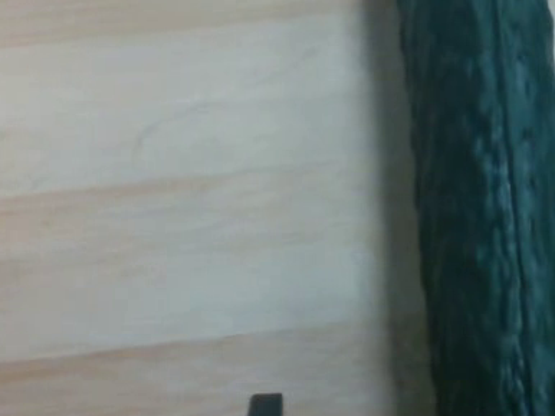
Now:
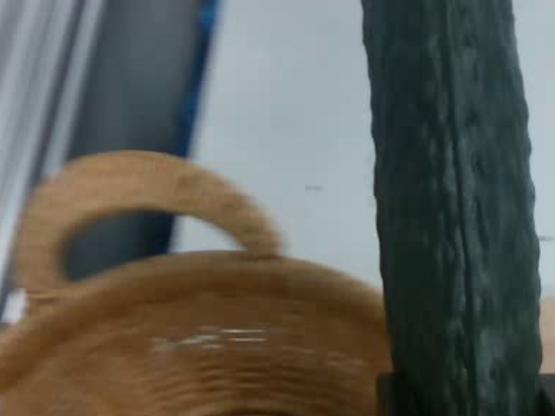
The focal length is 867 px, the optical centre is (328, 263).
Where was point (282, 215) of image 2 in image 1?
out of view
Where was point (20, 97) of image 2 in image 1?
out of view
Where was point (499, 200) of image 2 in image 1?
moved
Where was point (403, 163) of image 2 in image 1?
moved
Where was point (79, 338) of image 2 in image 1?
out of view
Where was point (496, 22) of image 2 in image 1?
moved
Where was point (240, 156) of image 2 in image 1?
out of view
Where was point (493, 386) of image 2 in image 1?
moved
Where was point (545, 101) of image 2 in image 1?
out of view
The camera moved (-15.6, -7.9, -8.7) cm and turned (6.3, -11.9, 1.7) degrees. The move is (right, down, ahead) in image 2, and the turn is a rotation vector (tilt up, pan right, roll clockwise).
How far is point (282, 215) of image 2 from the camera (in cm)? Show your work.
Same point in image 1: out of view, so can't triangulate
Depth: about 43.4 cm
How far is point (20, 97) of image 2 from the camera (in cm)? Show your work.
Same point in image 1: out of view, so can't triangulate
Depth: about 54.9 cm
